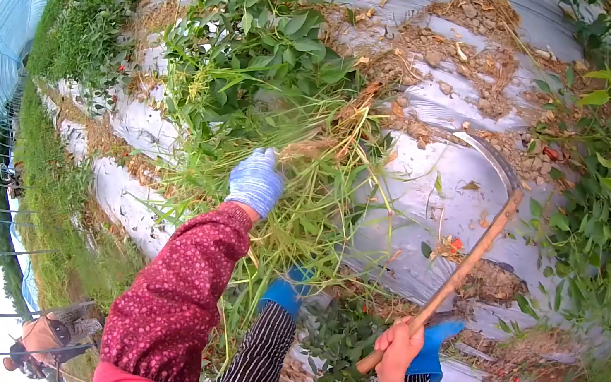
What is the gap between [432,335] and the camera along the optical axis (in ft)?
1.91

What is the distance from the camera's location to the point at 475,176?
19.41 inches

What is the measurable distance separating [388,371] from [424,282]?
1.060 ft

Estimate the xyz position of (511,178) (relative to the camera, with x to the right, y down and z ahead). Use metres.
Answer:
(0.419, -0.029, 0.390)

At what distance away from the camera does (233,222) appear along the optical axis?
0.33 m

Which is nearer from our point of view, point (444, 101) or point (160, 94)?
point (444, 101)

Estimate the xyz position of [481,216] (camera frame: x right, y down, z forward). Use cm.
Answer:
(41.4, 5.7, 49.0)

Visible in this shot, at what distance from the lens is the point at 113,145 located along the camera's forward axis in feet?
4.14

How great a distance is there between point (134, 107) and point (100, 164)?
0.68 meters

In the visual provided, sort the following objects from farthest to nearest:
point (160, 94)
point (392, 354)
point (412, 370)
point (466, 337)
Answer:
point (160, 94), point (466, 337), point (412, 370), point (392, 354)

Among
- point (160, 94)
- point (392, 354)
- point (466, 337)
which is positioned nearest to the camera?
point (392, 354)

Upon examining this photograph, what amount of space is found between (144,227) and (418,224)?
3.813 feet

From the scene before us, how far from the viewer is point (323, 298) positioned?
74.5 cm

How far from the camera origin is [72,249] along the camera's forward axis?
116.8 centimetres

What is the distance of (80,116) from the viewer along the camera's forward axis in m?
1.57

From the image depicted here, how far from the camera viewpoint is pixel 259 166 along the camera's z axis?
38.4cm

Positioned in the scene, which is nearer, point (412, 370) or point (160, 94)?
point (412, 370)

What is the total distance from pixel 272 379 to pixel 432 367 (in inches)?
16.22

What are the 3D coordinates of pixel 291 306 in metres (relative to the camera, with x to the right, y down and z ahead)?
(-0.038, 0.318, 0.651)

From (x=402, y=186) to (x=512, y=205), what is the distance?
268 mm

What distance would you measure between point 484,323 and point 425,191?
494 millimetres

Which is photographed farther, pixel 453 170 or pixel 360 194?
pixel 360 194

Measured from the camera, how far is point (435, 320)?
0.62m
